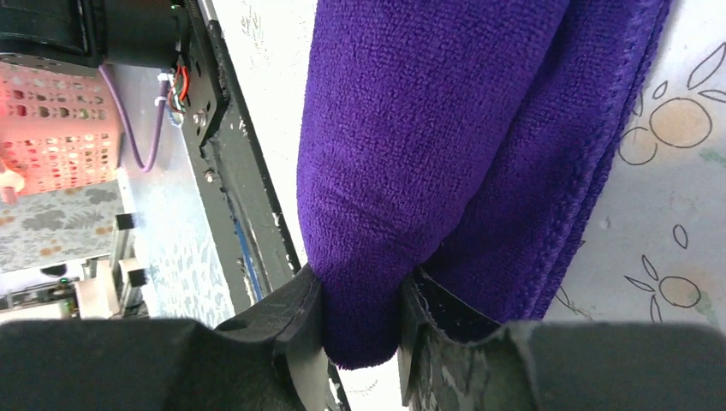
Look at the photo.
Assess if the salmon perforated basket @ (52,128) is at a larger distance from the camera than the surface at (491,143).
Yep

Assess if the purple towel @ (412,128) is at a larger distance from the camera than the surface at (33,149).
Nope

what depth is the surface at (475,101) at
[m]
Approximately 0.091 m

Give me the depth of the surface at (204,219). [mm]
Approximately 361 mm

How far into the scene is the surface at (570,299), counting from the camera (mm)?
Approximately 116 mm

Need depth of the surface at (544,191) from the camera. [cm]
Approximately 10.8 cm

